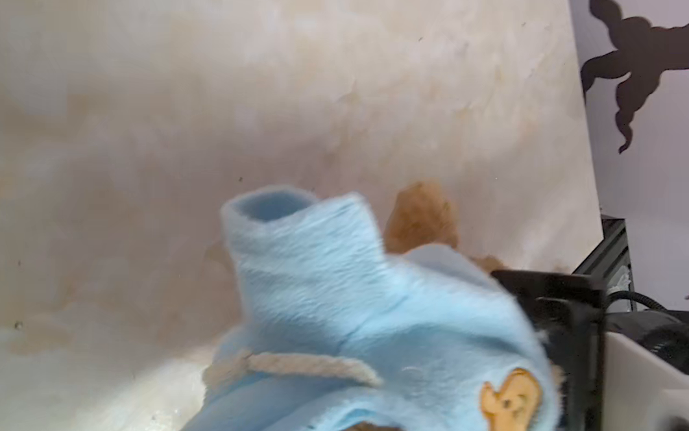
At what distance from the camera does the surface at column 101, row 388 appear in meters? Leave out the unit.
0.227
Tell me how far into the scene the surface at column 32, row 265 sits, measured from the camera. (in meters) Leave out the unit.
0.212
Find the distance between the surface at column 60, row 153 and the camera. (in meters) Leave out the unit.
0.224
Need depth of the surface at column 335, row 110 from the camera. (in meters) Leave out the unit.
0.340
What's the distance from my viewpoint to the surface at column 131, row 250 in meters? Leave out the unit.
0.241
